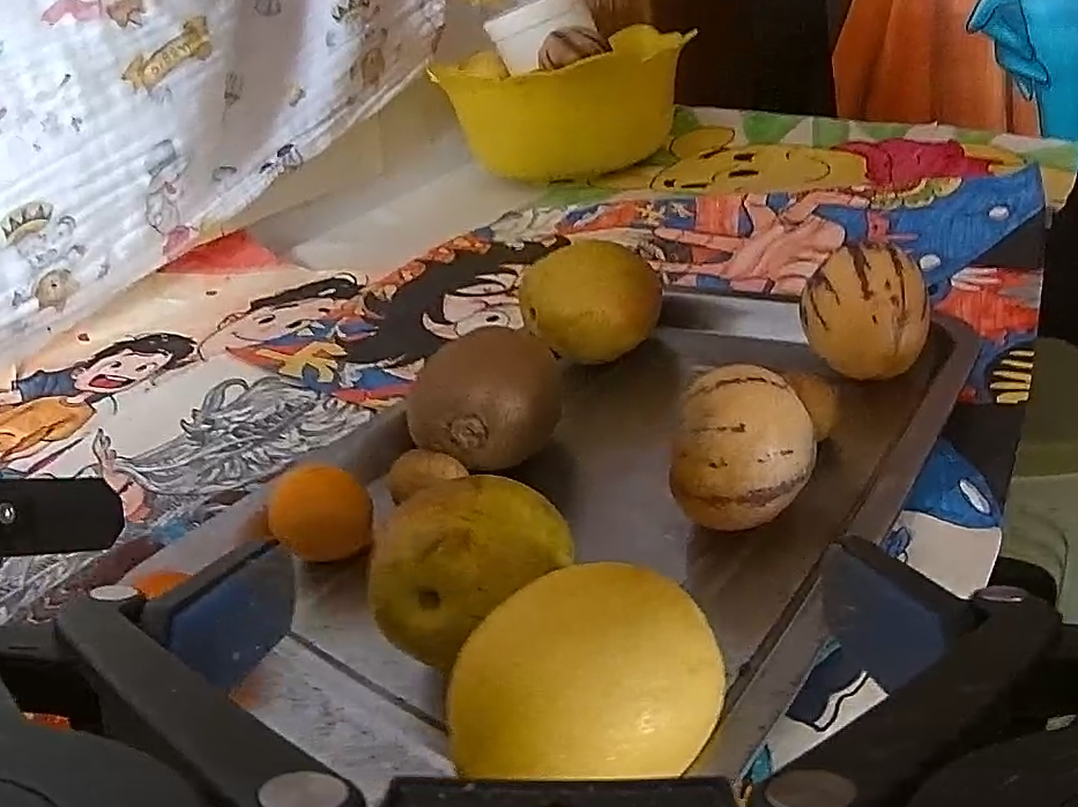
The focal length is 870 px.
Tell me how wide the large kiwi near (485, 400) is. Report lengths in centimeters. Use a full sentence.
The real width of the large kiwi near (485, 400) is roughly 5.2 cm.

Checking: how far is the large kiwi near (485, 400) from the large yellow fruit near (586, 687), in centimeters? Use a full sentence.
A straight line from the large kiwi near (485, 400) to the large yellow fruit near (586, 687) would be 14.6 cm long.

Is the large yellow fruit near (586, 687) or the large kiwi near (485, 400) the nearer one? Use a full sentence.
The large yellow fruit near (586, 687) and the large kiwi near (485, 400) differ in depth, and the closer of them is the large yellow fruit.

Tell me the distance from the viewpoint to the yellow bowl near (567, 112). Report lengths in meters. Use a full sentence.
Measured from the camera, the yellow bowl near (567, 112) is 0.610 m away.

